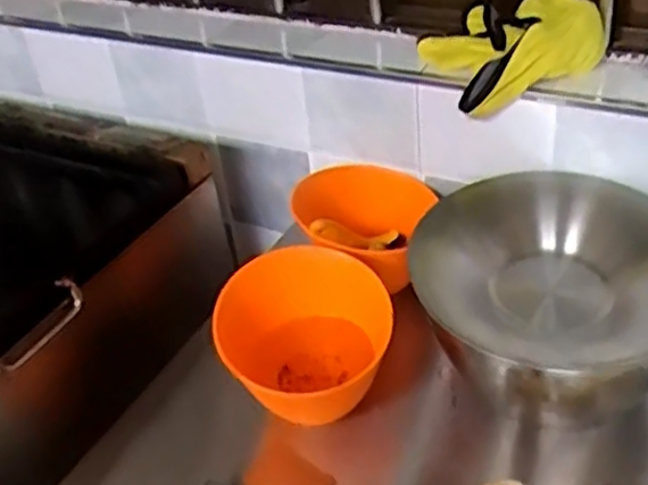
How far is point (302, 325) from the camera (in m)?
0.68
